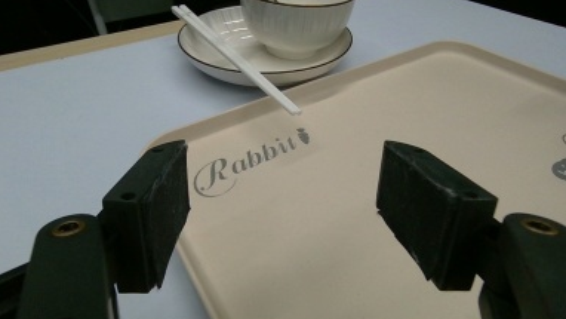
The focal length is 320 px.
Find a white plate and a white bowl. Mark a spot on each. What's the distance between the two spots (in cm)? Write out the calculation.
White plate: pixel (245, 43), depth ≈ 37.3 cm
White bowl: pixel (297, 24), depth ≈ 28.9 cm
Gap across the image ≈ 5.3 cm
Depth gap = 37.3 - 28.9 = 8.4 cm
Straight-line distance = √(gap across the image² + depth gap²) = √(5.3² + 8.4²) = 9.9 cm
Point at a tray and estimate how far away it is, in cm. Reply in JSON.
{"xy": [305, 273], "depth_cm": 17.2}
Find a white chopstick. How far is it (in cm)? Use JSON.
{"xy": [181, 11], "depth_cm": 35.9}
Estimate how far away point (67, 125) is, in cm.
26.2
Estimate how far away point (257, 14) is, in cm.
29.8
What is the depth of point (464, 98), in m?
0.302
